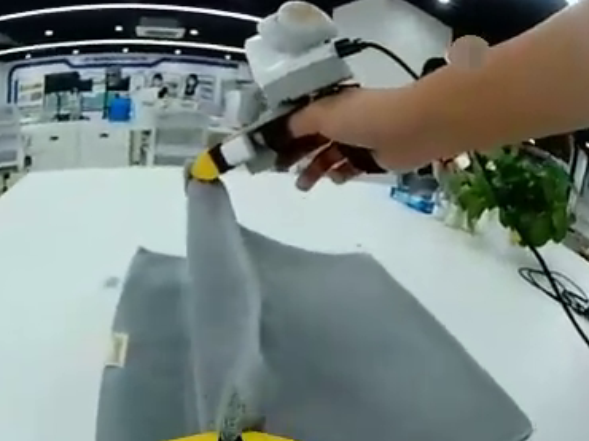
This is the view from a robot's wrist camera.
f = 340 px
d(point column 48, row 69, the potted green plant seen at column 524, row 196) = 7.24 m
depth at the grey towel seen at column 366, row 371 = 0.28 m
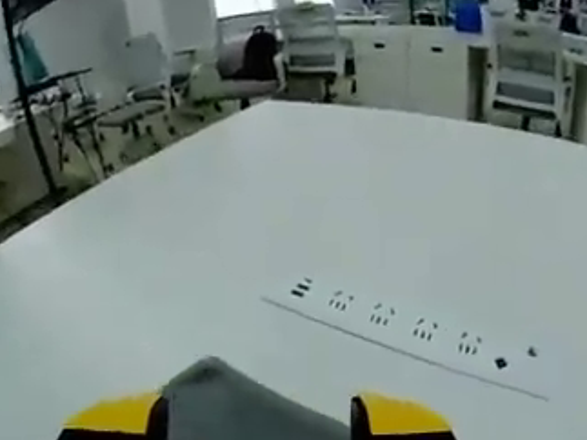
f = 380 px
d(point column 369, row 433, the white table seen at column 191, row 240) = 0.41 m
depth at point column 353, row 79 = 2.59 m
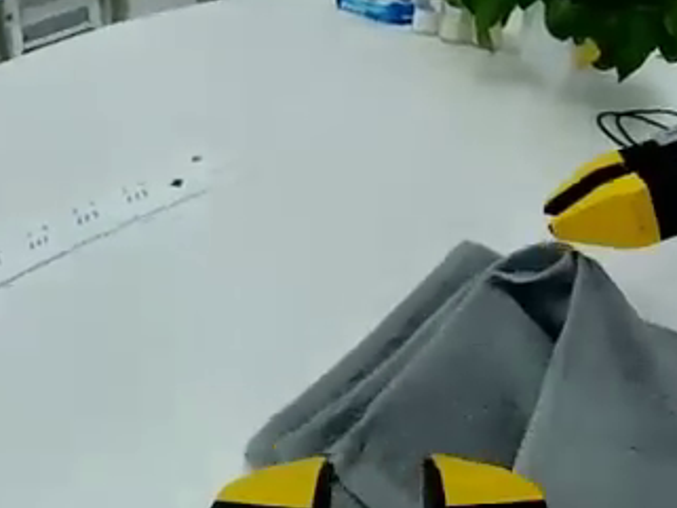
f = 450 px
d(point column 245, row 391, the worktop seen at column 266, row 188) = 0.16 m
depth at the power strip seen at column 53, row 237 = 0.28 m
